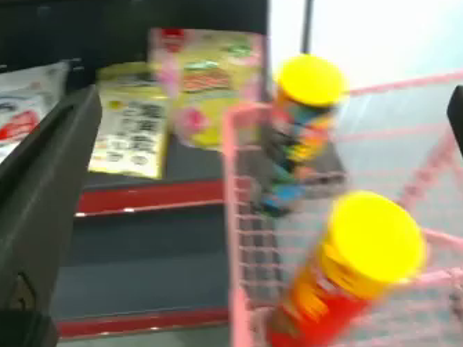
Question: Before the grasp: does the yellow lid near (311, 78) fit within a 100 mm grip aperture?
[a] Yes
[b] No
Answer: [a]

Question: I want the one farther from the camera, the cart near (452, 315) or the yellow lid near (311, 78).
[a] the yellow lid
[b] the cart
Answer: [b]

